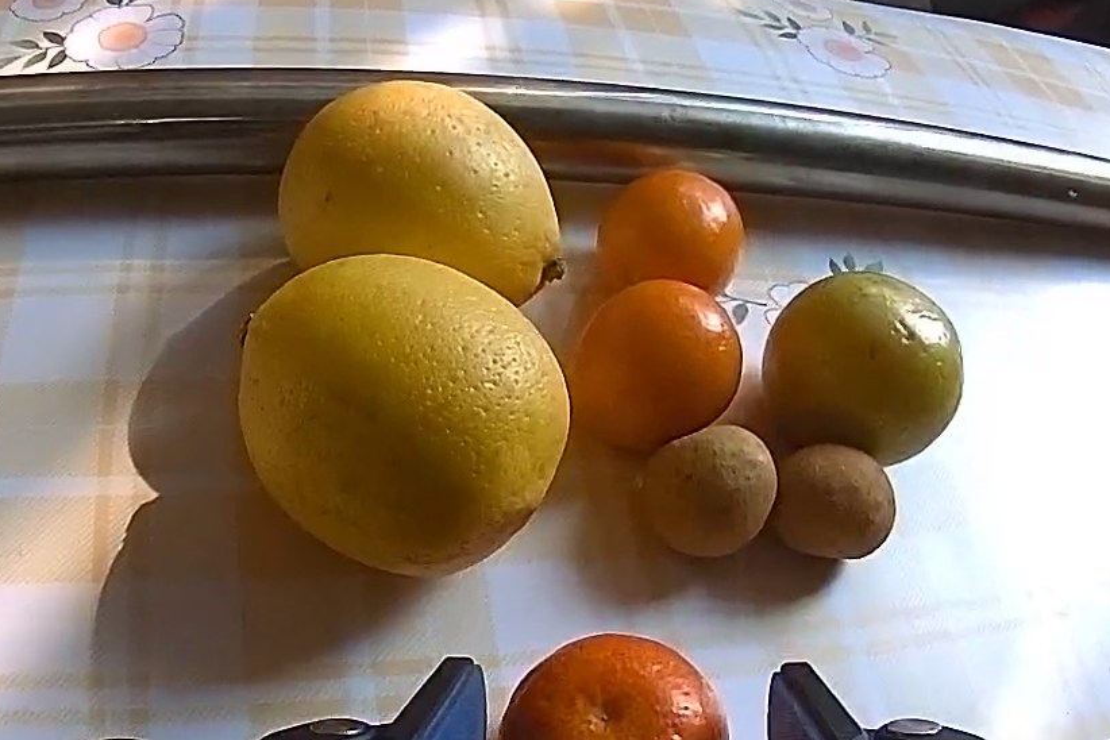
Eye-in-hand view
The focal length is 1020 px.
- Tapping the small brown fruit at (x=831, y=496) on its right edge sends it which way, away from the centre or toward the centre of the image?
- Toward the centre
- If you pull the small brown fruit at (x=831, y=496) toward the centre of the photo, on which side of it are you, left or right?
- Left
